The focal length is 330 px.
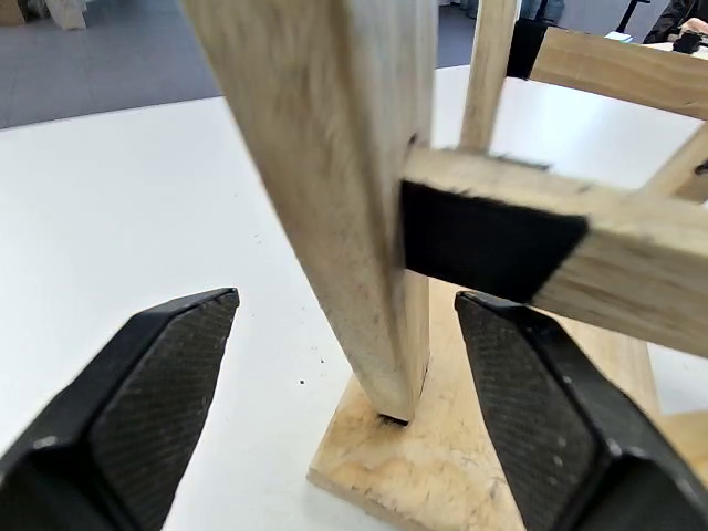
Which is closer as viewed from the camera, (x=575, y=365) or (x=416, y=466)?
(x=575, y=365)

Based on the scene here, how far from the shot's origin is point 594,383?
0.056 metres

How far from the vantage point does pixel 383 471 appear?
0.449 ft

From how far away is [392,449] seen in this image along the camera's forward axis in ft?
0.465

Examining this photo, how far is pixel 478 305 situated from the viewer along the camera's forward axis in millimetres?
73

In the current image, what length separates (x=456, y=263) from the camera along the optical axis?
6.9 centimetres

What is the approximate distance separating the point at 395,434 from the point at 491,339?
0.298 feet

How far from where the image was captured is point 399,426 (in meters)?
0.147

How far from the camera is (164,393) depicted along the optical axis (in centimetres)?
6.4

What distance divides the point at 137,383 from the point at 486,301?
6.8cm

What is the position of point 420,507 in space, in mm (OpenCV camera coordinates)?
(26, 87, 131)

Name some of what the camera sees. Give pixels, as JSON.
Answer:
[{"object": "black-tipped wooden crossbar", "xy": [531, 250]}]

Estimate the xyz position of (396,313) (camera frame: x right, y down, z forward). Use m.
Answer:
(0.010, 0.007, 0.079)

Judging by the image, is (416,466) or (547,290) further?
(416,466)

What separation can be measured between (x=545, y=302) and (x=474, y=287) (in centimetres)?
1.5

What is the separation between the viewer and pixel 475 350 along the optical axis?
77 mm

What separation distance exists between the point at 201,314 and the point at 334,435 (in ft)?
0.312
